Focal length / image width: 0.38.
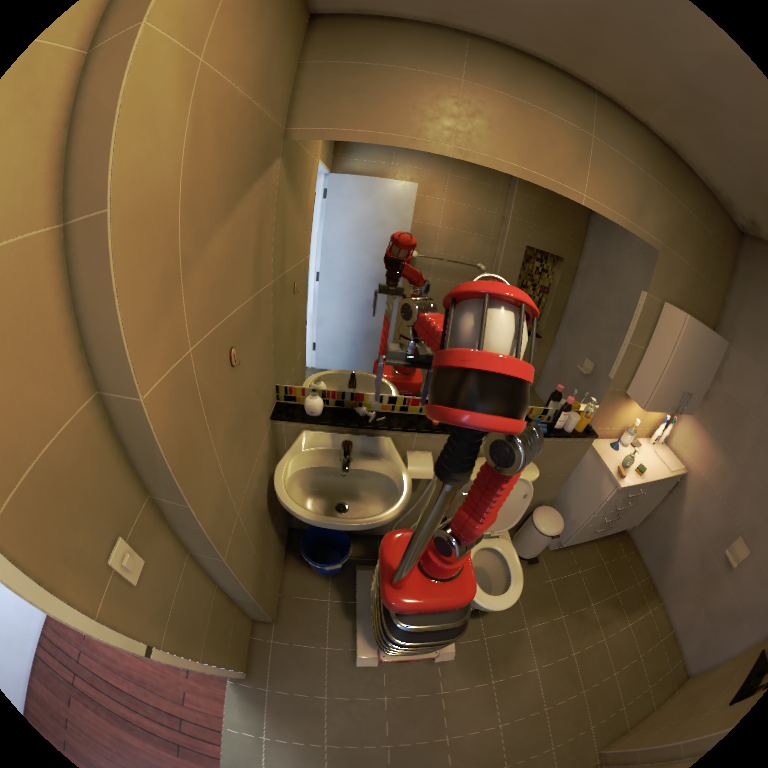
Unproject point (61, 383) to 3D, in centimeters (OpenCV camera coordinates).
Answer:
(-51.0, -0.1, 26.5)

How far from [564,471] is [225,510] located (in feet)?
5.992

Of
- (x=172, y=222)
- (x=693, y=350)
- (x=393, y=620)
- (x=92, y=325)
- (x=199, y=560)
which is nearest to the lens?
(x=92, y=325)

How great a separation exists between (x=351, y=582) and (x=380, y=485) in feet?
2.653

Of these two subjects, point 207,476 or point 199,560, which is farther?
point 199,560

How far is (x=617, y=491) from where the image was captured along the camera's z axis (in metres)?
1.283

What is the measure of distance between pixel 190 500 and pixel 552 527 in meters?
1.917

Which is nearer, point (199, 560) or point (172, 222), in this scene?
point (172, 222)

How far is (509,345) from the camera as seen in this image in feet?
1.263

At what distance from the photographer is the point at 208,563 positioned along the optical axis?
70.6 cm

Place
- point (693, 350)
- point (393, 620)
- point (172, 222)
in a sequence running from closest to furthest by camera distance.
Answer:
point (172, 222), point (393, 620), point (693, 350)

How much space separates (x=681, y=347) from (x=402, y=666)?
89.80 inches

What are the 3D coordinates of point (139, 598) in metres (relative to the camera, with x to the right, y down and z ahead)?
(-0.569, 0.499, 0.385)

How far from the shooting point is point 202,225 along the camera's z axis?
1.540ft

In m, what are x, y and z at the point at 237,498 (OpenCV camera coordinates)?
(-0.481, 0.376, 0.839)

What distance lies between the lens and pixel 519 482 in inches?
48.94

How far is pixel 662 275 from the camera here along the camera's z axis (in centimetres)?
101.4

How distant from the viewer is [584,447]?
57.88 inches

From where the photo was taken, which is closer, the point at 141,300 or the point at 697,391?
the point at 141,300

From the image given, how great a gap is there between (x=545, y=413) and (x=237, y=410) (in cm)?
147.0

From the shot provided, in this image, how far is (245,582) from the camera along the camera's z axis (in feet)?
2.762

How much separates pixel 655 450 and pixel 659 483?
290mm

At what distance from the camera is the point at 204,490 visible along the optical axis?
60.7cm
